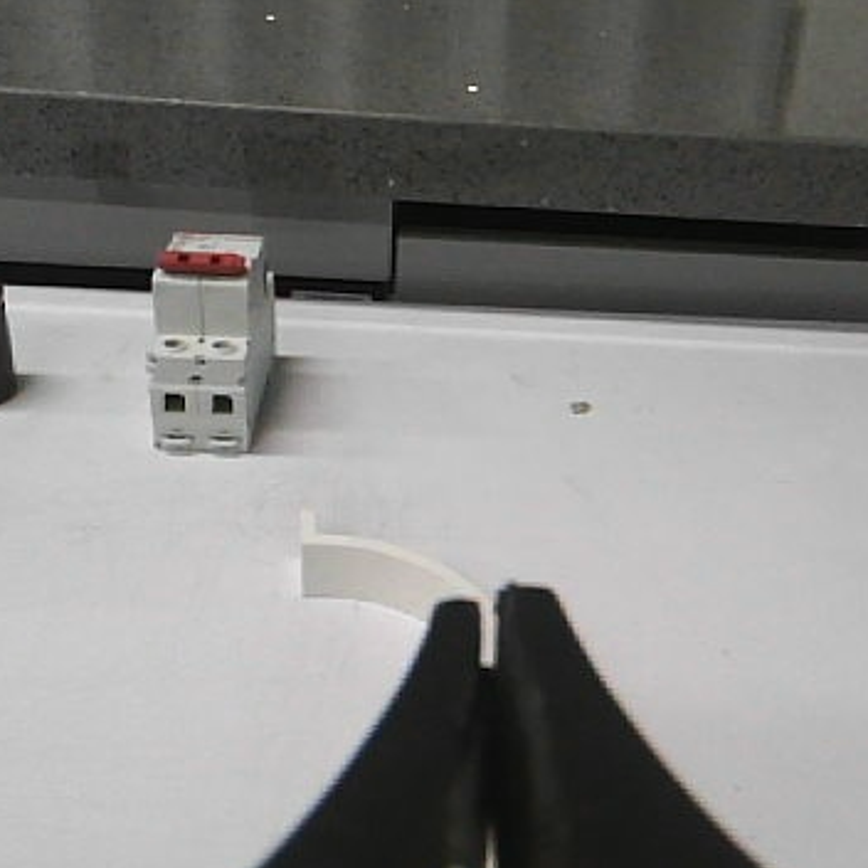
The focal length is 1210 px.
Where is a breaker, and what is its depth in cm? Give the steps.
Position in the image: (213, 348)
Opposite edges: (210, 235), (210, 452)
Size in pixels = 452 - 235 = 217 px
True size ~ 8.3 cm
Distance = focal length * true size / size in pixels = 1210 * 8.3 / 217 = 46.3 cm
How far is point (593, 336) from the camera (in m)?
0.576
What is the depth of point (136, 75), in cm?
56.5
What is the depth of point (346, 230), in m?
0.572
